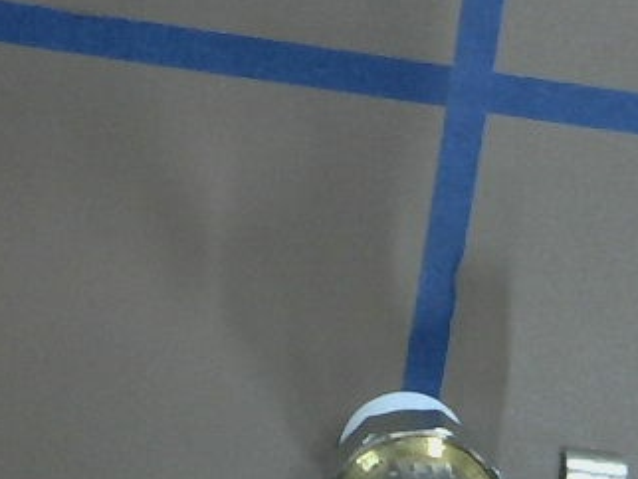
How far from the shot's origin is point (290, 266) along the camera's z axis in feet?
0.757

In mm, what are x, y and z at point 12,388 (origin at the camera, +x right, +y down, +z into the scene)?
(-77, 37, 241)

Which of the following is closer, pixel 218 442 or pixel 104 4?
pixel 104 4

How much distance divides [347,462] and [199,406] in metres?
0.048

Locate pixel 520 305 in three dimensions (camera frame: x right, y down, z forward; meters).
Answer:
(0.050, 0.017, 0.231)

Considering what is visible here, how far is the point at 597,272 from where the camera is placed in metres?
0.228

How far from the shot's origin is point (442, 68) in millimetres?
218

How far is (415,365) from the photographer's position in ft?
0.772

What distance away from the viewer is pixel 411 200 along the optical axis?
22.6cm

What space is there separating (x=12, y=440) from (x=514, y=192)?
0.464 feet

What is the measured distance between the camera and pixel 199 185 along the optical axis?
227mm

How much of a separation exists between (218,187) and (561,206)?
8.5 cm

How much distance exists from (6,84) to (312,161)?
7.6cm

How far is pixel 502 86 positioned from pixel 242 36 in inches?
2.51

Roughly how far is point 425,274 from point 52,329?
3.70 inches

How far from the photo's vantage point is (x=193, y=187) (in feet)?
0.746

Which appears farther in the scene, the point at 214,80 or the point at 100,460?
the point at 100,460

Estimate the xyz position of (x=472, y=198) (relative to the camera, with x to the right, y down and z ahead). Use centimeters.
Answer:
(3.8, -1.0, 22.5)

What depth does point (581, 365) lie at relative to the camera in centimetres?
23.4

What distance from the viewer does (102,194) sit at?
0.229 meters
